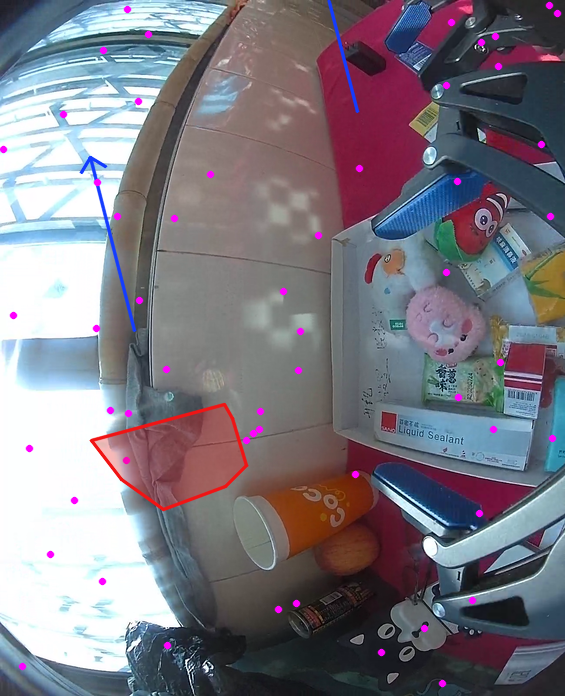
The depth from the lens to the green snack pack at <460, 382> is 21.4 cm.
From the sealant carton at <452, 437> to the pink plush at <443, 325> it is 10.1 cm.
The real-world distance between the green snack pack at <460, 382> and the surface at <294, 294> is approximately 21.0 cm.
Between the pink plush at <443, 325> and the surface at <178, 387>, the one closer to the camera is the pink plush at <443, 325>.
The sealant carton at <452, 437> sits 20.1 cm from the camera.
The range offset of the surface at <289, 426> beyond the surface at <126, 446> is 8.1 cm.
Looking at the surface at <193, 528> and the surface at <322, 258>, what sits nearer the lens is the surface at <193, 528>.
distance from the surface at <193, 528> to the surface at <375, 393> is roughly 26.8 cm
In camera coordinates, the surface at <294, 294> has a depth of 31.8 cm.
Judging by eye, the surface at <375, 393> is 31.6 cm from the camera.
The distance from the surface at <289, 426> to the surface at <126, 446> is 18.6 cm.
